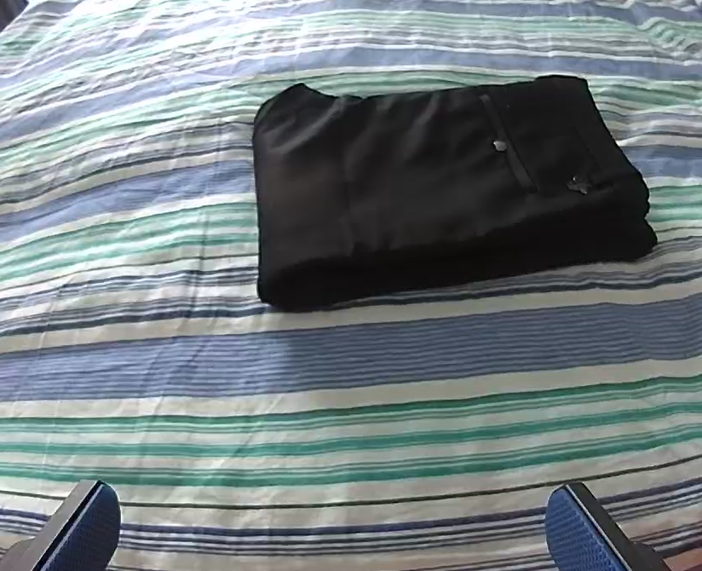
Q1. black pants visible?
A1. Yes

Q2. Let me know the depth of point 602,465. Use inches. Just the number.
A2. 11.2

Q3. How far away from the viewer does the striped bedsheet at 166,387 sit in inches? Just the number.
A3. 13.6

